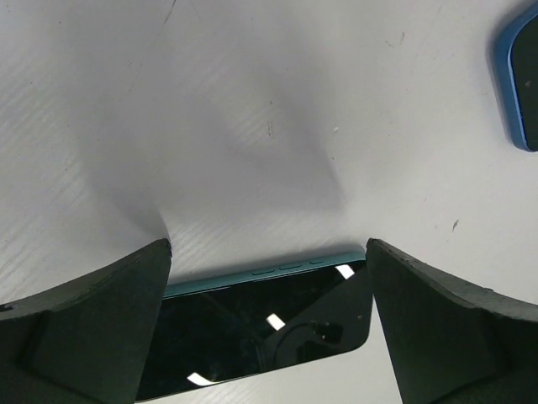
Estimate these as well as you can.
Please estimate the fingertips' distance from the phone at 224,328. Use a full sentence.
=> The straight-line distance between the gripper tips and the phone at 224,328 is 0.061 m.
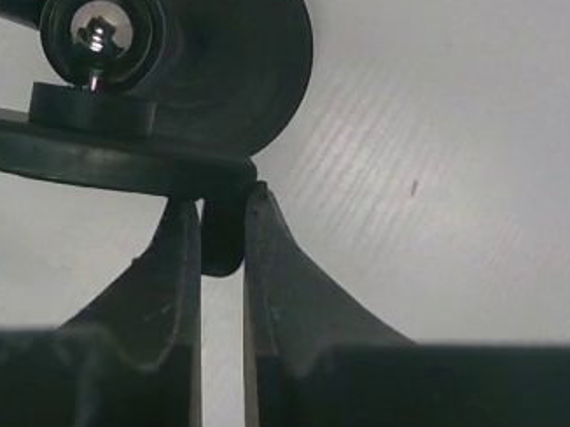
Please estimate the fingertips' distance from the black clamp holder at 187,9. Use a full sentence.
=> The straight-line distance between the gripper tips and the black clamp holder at 187,9 is 0.173 m.
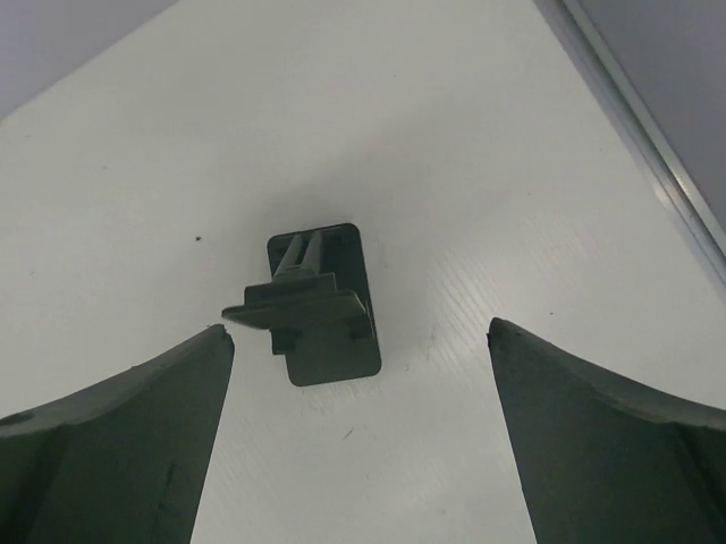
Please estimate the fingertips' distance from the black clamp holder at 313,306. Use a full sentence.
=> The straight-line distance between the gripper tips and the black clamp holder at 313,306 is 0.084 m.
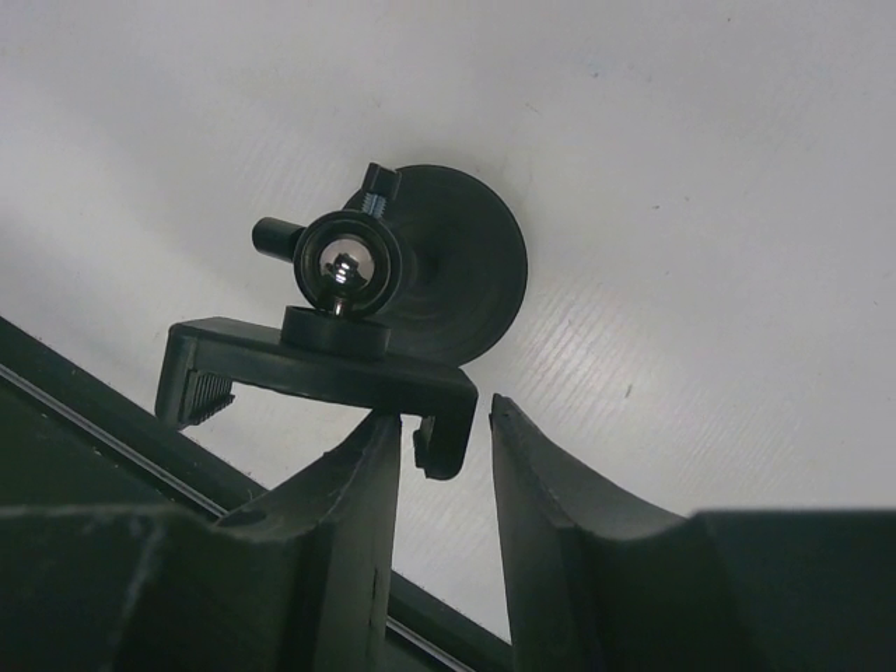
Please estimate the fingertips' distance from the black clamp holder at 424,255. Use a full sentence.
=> The straight-line distance between the gripper tips and the black clamp holder at 424,255 is 0.171 m.
